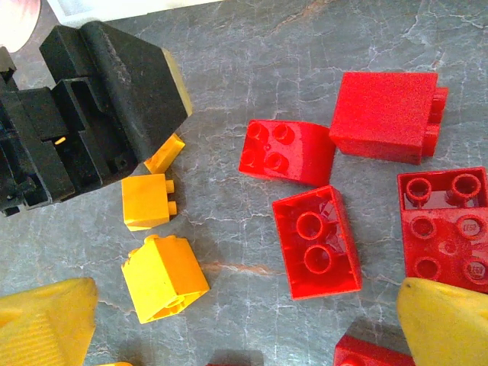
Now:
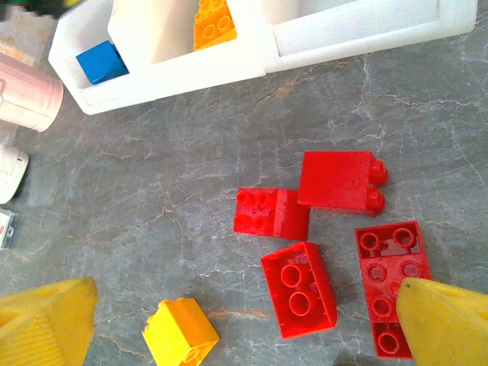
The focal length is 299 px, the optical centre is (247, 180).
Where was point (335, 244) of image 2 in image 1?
[364, 194]
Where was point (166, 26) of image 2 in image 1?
out of view
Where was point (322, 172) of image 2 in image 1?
[366, 98]
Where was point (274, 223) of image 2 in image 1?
[292, 162]
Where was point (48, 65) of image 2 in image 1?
out of view
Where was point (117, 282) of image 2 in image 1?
[93, 225]
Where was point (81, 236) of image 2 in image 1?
hidden
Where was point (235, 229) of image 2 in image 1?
[241, 169]
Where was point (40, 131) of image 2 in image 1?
[11, 51]
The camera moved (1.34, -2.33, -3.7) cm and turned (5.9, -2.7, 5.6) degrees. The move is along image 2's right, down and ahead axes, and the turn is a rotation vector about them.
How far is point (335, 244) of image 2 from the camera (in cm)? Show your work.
In image 1: (364, 194)
Lens distortion: small
With the camera's turn undone = (364, 194) rotated by (-5.9, 2.7, -5.6) degrees = (384, 213)
Parallax in x = 384 − 335 = 49 px
Pixels from centre = 384 − 247 = 137 px
Depth = (focal length × move right − pixels from centre × move ahead) / parallax = (299 × 1.34 − 137 × (-3.7)) / 49 = (400.66 − (-506.9)) / 49 = 907.56 / 49 = 18.5 cm
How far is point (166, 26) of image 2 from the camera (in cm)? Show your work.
In image 1: out of view, so can't triangulate
Depth ≈ 29.3 cm
